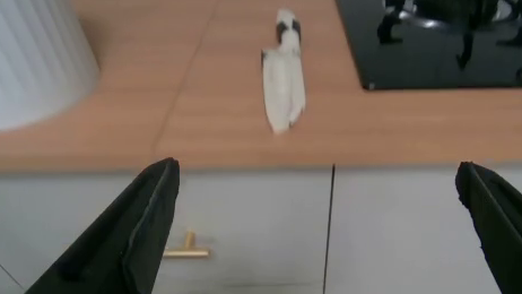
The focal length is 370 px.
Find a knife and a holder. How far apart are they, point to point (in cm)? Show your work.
Knife: at (284, 74), depth ≈ 39.6 cm
Holder: at (1, 45), depth ≈ 30.5 cm
Offset in the image plane ≈ 23.4 cm
Depth offset = 39.6 − 30.5 = 9.1 cm
Distance = √(offset in the image plane² + depth offset²) = √(23.4² + 9.1²) = 25.1 cm
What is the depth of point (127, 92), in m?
0.392
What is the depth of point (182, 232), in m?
0.442
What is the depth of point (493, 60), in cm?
44.8
